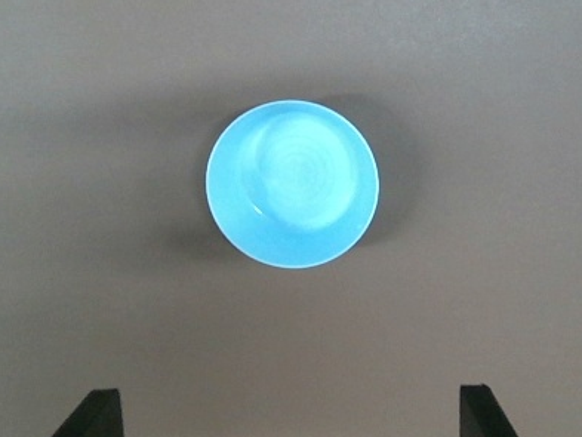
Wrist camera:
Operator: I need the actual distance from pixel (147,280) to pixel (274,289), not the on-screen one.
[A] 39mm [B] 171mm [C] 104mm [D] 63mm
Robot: [C] 104mm
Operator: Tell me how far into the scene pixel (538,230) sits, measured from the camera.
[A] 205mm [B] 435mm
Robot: [B] 435mm
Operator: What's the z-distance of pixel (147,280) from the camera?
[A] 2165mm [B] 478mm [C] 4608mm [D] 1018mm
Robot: [B] 478mm
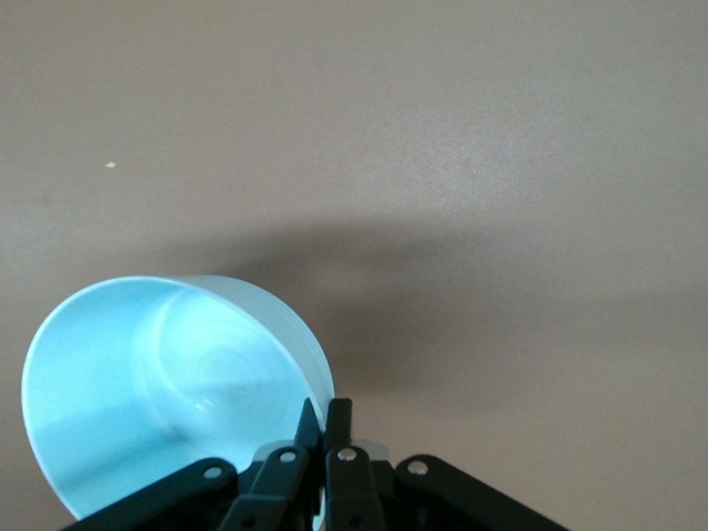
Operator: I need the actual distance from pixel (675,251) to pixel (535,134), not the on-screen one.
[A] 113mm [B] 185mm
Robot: [A] 113mm
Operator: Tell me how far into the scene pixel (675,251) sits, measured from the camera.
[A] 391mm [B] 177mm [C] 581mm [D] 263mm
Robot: [D] 263mm
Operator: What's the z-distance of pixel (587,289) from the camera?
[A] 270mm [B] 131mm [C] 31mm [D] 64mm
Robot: [A] 270mm
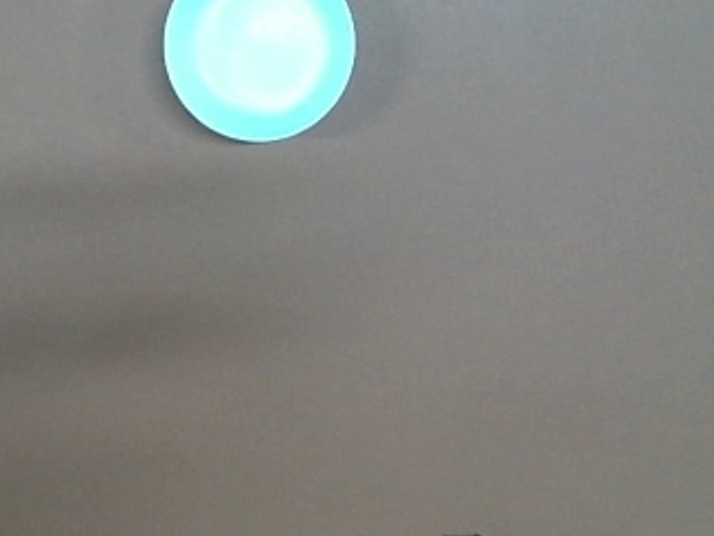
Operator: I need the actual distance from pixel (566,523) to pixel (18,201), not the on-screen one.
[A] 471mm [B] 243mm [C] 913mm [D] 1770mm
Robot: [A] 471mm
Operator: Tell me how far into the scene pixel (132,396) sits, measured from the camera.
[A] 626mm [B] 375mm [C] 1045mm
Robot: [A] 626mm
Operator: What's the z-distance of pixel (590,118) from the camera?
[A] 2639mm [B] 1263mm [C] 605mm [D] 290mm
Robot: [C] 605mm
